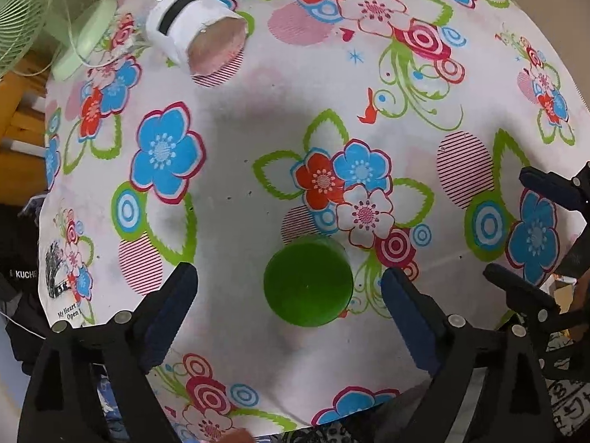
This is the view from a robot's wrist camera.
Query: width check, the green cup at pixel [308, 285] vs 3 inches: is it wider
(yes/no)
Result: no
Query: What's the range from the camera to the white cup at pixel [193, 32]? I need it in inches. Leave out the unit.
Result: 5.6
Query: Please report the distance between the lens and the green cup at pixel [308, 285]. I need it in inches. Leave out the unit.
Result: 5.0
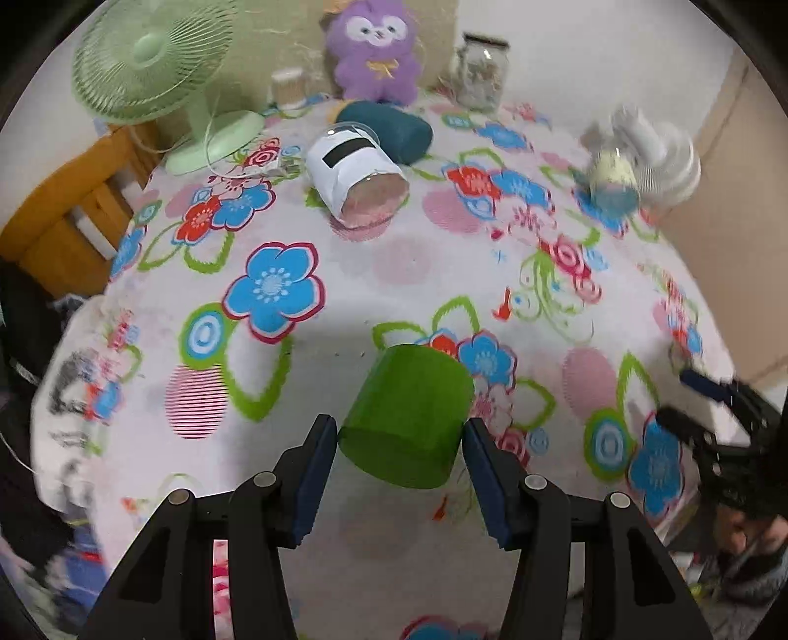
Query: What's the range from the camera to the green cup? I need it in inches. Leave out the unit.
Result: 4.0
